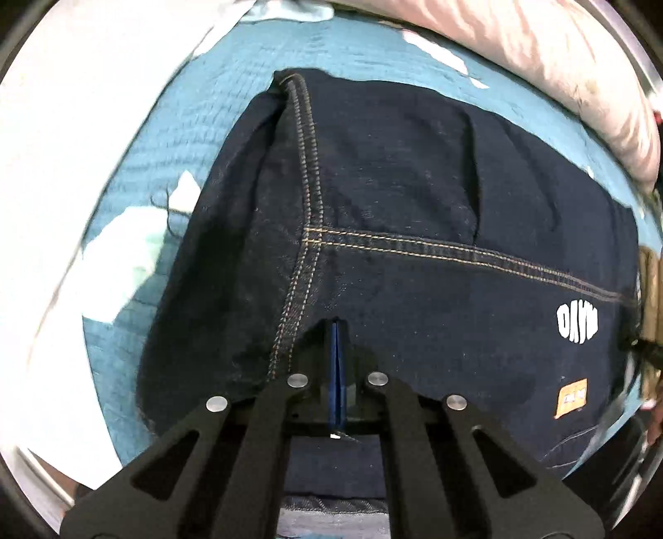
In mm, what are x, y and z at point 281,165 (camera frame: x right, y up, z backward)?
(-27, 60, -134)

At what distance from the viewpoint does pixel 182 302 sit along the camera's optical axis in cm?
11.9

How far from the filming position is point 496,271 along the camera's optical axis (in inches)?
5.08

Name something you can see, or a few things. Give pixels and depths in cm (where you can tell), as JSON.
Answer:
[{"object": "orange tag", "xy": [572, 395]}, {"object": "dark blue denim garment", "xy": [414, 186], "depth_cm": 13.2}, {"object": "teal bedspread", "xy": [174, 137], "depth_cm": 15.1}, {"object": "pink pillow", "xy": [559, 54]}]

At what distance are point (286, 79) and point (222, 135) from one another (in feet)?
0.21

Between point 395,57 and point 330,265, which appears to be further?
point 395,57

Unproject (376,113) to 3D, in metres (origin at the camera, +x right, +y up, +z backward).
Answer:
(0.032, 0.106, -0.146)

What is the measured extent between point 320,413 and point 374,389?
0.02 meters

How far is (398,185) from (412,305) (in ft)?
0.21

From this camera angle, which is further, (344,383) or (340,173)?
(340,173)

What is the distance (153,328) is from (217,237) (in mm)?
64

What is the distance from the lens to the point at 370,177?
13.2 centimetres

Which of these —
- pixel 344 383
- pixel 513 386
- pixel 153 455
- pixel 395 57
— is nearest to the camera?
pixel 153 455

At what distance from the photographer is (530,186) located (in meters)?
0.14

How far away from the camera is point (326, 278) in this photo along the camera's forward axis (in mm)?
120

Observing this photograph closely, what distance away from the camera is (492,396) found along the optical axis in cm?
11.5

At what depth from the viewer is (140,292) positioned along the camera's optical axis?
123 mm

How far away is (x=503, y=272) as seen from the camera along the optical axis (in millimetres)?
129
